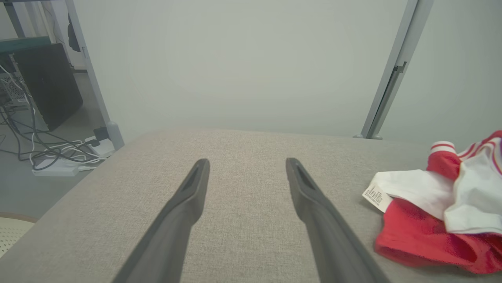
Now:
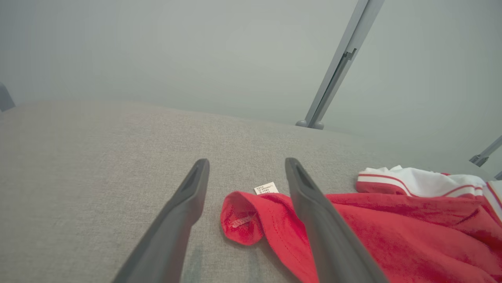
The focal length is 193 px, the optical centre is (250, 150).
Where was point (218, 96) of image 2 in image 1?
[276, 120]
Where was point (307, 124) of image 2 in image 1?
[364, 137]
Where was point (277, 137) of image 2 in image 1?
[340, 146]
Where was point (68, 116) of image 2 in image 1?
[181, 140]
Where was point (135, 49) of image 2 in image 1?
[211, 89]
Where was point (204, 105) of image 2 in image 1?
[264, 128]
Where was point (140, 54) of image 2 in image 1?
[214, 93]
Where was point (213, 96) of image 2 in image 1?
[272, 120]
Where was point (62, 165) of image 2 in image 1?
[190, 170]
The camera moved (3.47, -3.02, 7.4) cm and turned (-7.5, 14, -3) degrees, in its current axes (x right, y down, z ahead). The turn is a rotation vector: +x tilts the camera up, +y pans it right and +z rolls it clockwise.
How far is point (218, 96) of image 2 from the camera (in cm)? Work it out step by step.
In image 1: (276, 120)
Lens distortion: small
With the camera's turn undone = (276, 120) rotated by (7.5, -14, 3) degrees = (231, 94)
Parallax in x = 231 − 218 = 13 px
Pixels from centre = 231 − 250 = -19 px
Depth = (focal length × move right − pixels from centre × move ahead) / parallax = (193 × 3.47 − (-19) × 7.4) / 13 = (669.71 − (-140.6)) / 13 = 810.31 / 13 = 62.3 cm
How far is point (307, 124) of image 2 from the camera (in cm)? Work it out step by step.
In image 1: (364, 137)
Lens distortion: small
With the camera's turn undone = (364, 137) rotated by (7.5, -14, 3) degrees = (310, 118)
Parallax in y = 118 − 124 = -6 px, too small to triangulate
Depth ≈ 74.1 cm
